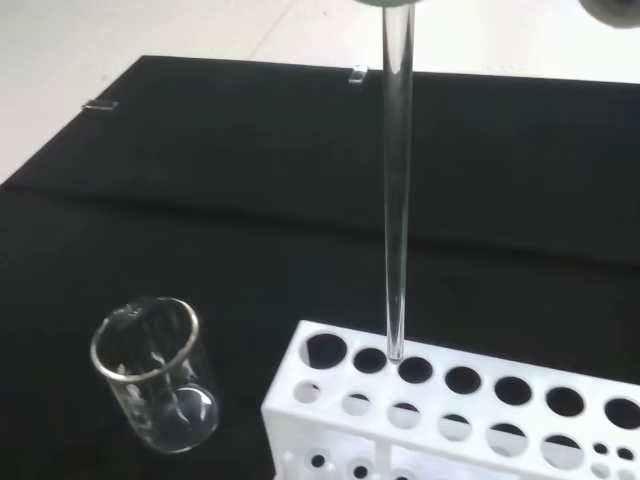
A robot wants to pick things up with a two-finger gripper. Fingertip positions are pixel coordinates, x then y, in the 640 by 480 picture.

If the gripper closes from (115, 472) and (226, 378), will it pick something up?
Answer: No

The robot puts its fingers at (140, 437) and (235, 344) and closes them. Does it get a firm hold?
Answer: No

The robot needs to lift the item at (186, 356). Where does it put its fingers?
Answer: [[89, 390], [217, 332]]

